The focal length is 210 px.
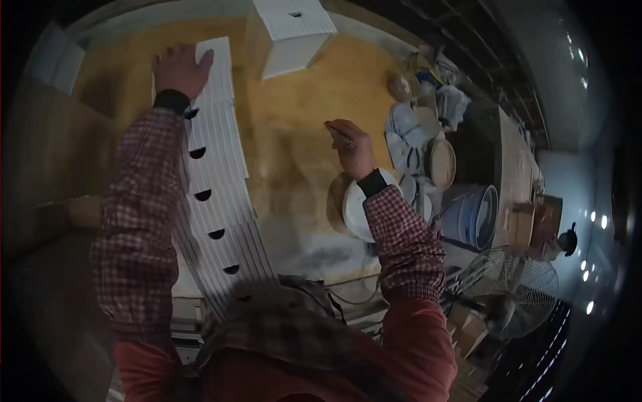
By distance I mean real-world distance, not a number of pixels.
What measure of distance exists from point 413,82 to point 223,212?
28.02 inches

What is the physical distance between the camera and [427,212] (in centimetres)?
69.5

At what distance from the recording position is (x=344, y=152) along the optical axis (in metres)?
0.336

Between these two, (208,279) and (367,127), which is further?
(367,127)

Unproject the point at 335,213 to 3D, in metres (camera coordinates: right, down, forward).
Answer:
(0.060, 0.052, 0.556)

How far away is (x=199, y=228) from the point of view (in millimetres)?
277

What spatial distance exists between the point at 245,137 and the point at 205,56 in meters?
0.239

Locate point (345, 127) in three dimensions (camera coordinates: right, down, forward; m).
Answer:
(0.054, -0.113, 0.334)

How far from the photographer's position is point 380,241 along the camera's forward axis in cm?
34.5

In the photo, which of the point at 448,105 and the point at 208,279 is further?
the point at 448,105

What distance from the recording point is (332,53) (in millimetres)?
508

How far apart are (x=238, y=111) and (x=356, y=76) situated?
35.6 cm

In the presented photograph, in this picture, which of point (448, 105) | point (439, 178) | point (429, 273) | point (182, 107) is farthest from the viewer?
point (439, 178)

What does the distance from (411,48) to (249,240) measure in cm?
88.0

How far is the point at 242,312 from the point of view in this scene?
0.310 meters

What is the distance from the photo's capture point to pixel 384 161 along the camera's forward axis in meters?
0.590

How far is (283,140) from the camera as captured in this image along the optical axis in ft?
1.591

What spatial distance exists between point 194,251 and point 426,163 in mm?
708

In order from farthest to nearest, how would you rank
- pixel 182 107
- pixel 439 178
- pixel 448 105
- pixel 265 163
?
pixel 439 178 → pixel 448 105 → pixel 265 163 → pixel 182 107

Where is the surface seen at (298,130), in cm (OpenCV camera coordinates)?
(-3.7, -15.7, 49.4)

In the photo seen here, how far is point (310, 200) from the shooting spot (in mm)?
523

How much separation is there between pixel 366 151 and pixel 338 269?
39.0cm

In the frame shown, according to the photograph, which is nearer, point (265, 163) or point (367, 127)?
point (265, 163)
